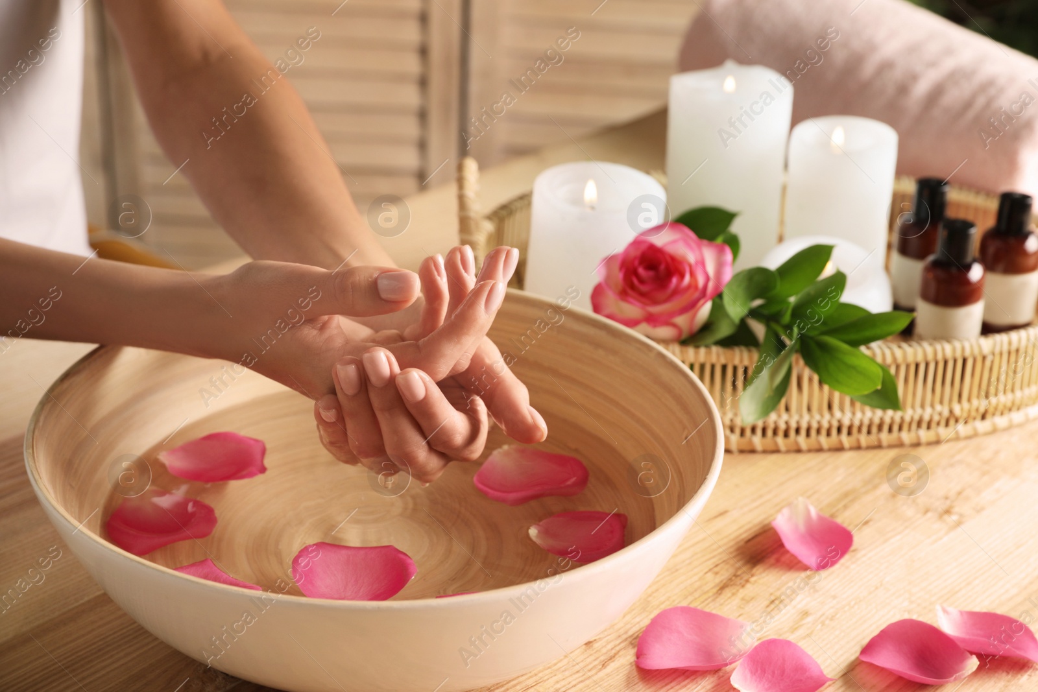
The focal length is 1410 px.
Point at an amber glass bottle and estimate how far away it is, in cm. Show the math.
Location: (917, 240)
Edge pixels: (897, 308), (934, 178)
Apparent span = √((934 − 897)² + (308 − 178)²) = 135 px
Physical span ≈ 8.6 cm
Distance = focal length × physical span ÷ apparent span = 1410 × 8.6 ÷ 135 = 89.8 cm
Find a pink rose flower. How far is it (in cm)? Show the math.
Location: (662, 282)
Edge pixels: (594, 307), (731, 256)
Apparent span = √((731 − 594)² + (307 − 256)²) = 146 px
Physical span ≈ 8.1 cm
Distance = focal length × physical span ÷ apparent span = 1410 × 8.1 ÷ 146 = 78.2 cm
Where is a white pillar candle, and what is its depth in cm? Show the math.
Location: (731, 150)
Edge pixels: (721, 67), (743, 268)
Apparent span = √((743 − 721)² + (268 − 67)²) = 202 px
Physical span ≈ 13.4 cm
Distance = focal length × physical span ÷ apparent span = 1410 × 13.4 ÷ 202 = 93.5 cm
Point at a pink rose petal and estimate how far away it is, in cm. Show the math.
Location: (352, 572)
Edge pixels: (292, 571), (415, 572)
Apparent span = √((415 − 292)² + (572 − 571)²) = 123 px
Physical span ≈ 5.6 cm
Distance = focal length × physical span ÷ apparent span = 1410 × 5.6 ÷ 123 = 64.2 cm
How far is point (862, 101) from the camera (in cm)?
105.9
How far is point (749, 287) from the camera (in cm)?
79.6
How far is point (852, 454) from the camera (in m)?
0.788
